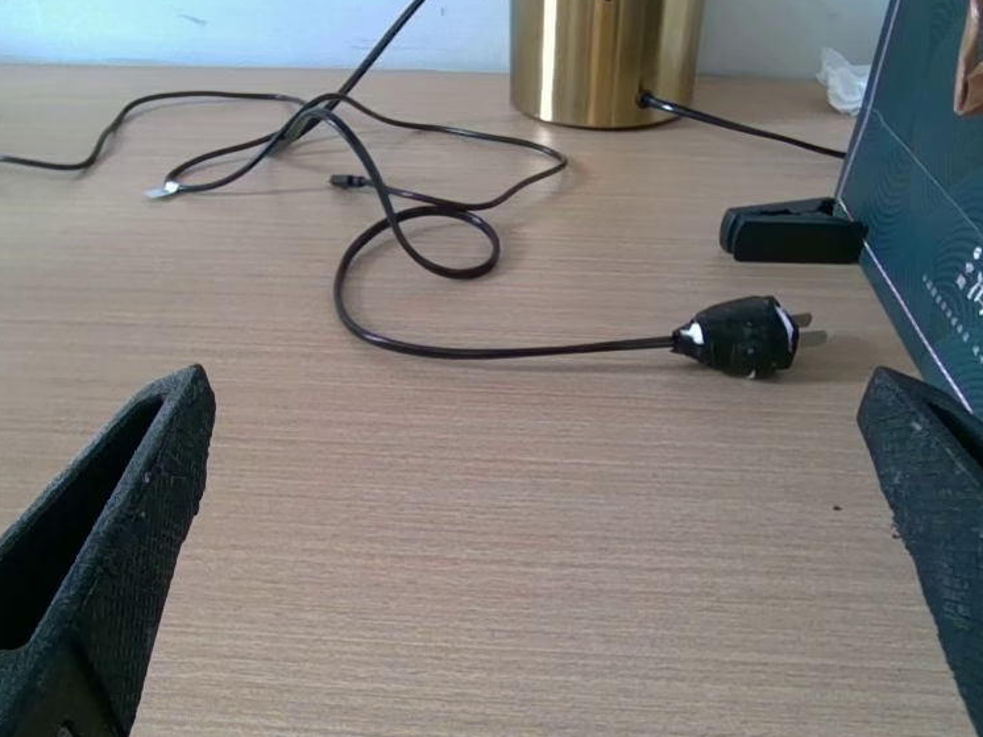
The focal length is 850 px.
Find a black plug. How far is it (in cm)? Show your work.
Location: (746, 335)
Edge pixels: (748, 297), (748, 376)
Size in the image = 376 − 297 = 79 px
Physical size ≈ 2.8 cm
Depth = focal length × physical size / size in the image = 850 × 2.8 / 79 = 30.1 cm
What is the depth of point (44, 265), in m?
0.386
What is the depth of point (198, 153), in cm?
48.3
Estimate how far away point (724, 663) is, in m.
0.217
